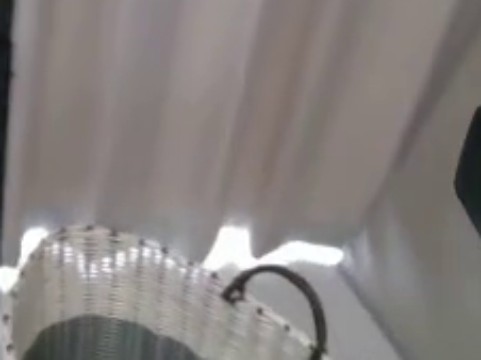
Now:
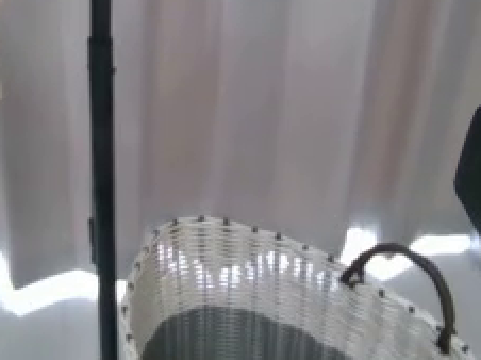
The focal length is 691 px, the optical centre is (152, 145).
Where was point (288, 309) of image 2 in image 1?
[169, 322]
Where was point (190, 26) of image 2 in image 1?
[89, 33]
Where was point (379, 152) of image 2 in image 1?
[263, 170]
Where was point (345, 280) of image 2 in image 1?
[226, 296]
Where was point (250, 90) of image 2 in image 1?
[143, 101]
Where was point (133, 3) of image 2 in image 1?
[33, 4]
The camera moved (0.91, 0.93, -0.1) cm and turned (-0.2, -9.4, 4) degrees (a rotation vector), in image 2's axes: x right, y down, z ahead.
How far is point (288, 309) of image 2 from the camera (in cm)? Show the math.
Match in image 1: (169, 322)
Lens distortion: small
With the camera's turn undone = (169, 322) rotated by (0.2, 9.4, -4) degrees = (296, 317)
Parallax in x = 296 - 288 = 8 px, too small to triangulate
Depth by eye ~ 85.1 cm
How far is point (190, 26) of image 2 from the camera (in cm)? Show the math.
Match in image 1: (89, 33)
Lens distortion: small
With the camera's turn undone = (89, 33) rotated by (0.2, 9.4, -4) degrees = (195, 31)
Parallax in x = 195 - 190 = 5 px, too small to triangulate
Depth by eye ~ 124.8 cm
